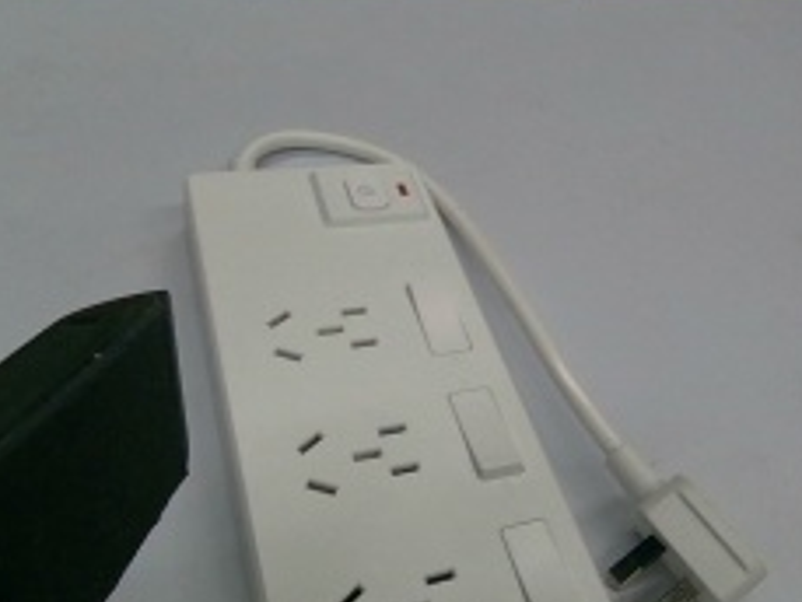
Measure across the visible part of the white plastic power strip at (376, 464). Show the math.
Real span: about 8.5 cm
Endpoints: (238, 490), (538, 434)
Apparent span = sqrt((538 - 238)^2 + (490 - 434)^2) = 305 px
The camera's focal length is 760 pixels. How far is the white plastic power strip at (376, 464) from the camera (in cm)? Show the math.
Distance from the camera = focal length * real span / apparent span = 760 * 8.5 / 305 = 21.2 cm
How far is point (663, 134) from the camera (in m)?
0.385
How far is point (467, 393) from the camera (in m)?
0.229
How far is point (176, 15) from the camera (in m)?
0.362
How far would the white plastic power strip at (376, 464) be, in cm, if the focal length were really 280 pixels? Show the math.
Distance from the camera = focal length * real span / apparent span = 280 * 8.5 / 305 = 7.8 cm
